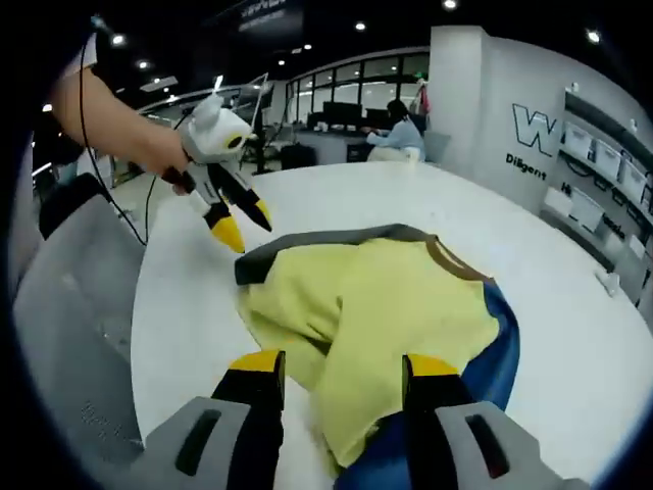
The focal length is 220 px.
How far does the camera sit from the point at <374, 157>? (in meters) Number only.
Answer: 2.042
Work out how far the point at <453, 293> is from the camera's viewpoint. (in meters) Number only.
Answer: 0.249
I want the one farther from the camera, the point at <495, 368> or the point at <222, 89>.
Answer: point at <222, 89>
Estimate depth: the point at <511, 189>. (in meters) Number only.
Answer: 1.750
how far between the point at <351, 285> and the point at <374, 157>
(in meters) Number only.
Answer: 2.103
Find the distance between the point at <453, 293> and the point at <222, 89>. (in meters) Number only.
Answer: 7.127
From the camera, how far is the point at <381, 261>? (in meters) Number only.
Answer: 0.296
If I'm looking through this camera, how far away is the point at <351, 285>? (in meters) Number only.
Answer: 0.250
